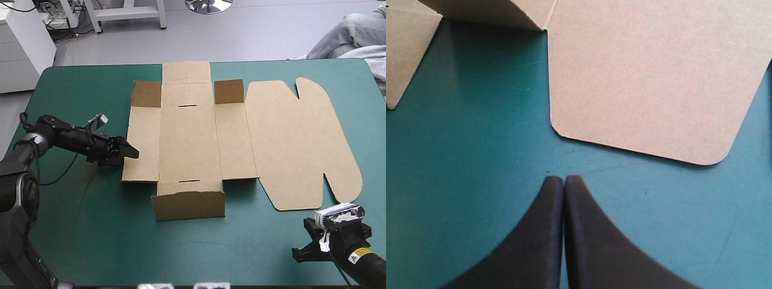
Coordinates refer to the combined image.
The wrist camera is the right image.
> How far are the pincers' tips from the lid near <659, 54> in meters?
0.184
